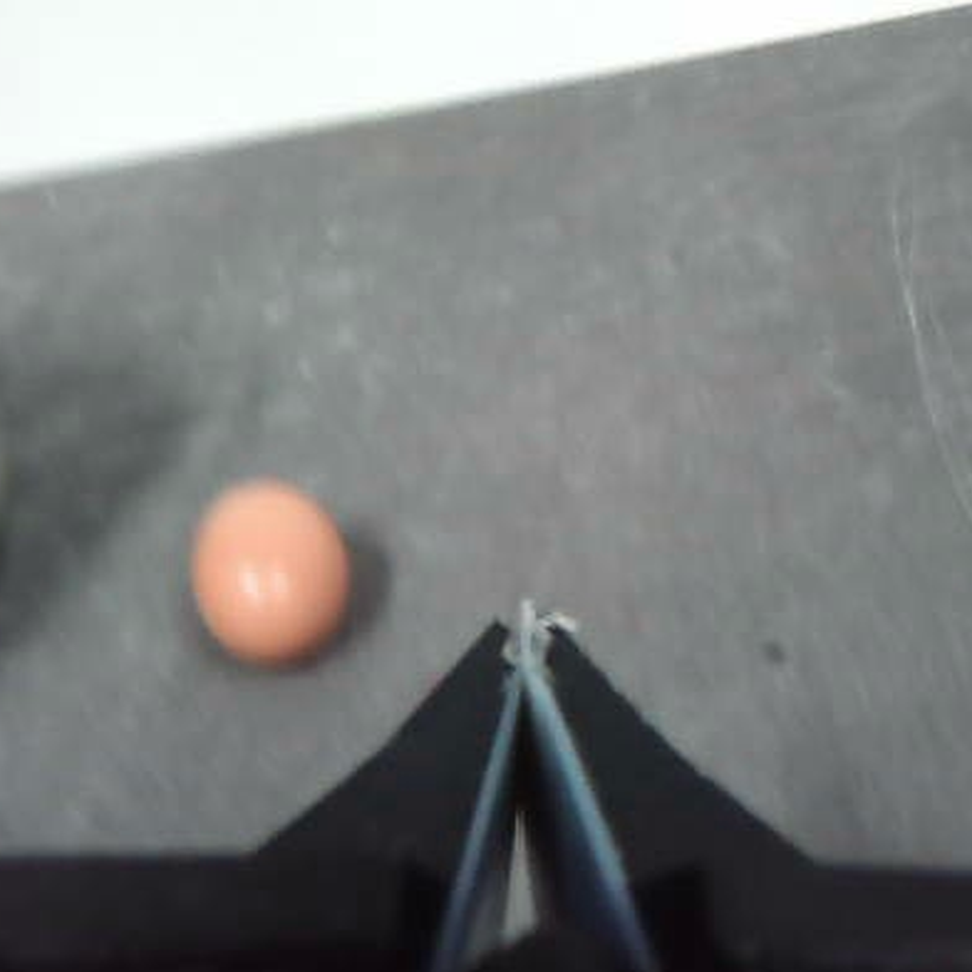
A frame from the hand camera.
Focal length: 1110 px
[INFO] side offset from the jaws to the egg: 7.1 centimetres to the left
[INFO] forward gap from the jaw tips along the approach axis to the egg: 15.6 centimetres
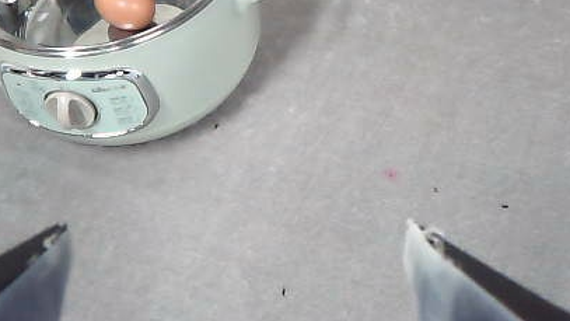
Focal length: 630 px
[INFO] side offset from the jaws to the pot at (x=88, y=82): 11.6 centimetres to the left
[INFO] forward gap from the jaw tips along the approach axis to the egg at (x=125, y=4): 40.3 centimetres
